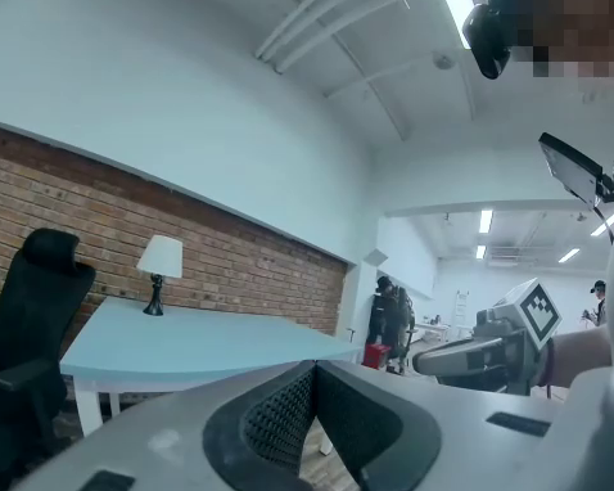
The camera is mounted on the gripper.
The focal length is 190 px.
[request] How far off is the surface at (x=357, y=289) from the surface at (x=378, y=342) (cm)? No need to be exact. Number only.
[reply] 79
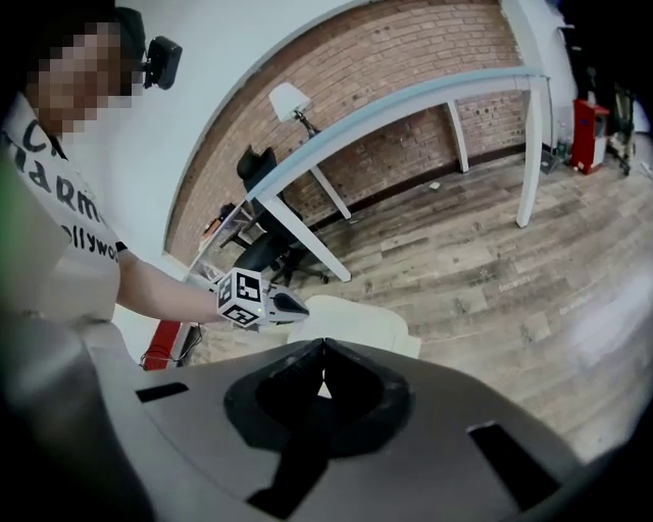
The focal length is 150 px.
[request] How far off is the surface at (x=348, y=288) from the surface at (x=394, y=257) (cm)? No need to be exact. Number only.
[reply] 35
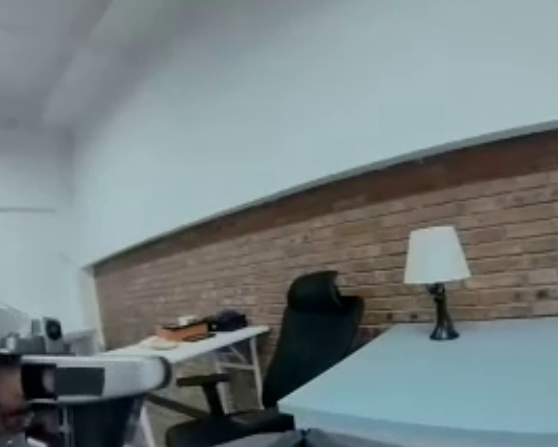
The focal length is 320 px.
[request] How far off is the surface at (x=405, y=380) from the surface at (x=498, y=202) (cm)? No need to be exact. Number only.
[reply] 80
